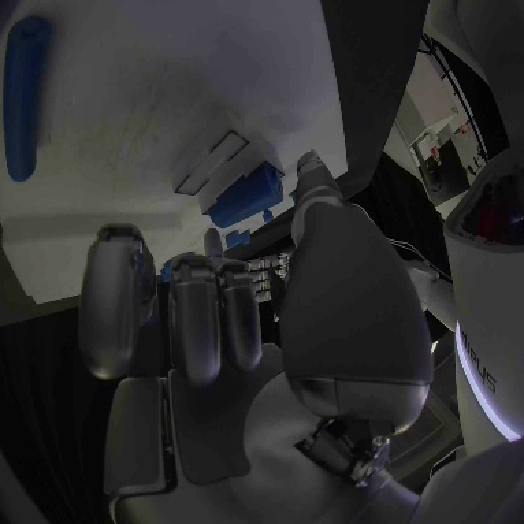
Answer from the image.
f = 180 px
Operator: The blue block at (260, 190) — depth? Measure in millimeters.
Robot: 124 millimeters.
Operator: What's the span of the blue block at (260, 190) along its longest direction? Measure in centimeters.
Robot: close to 5.9 centimeters
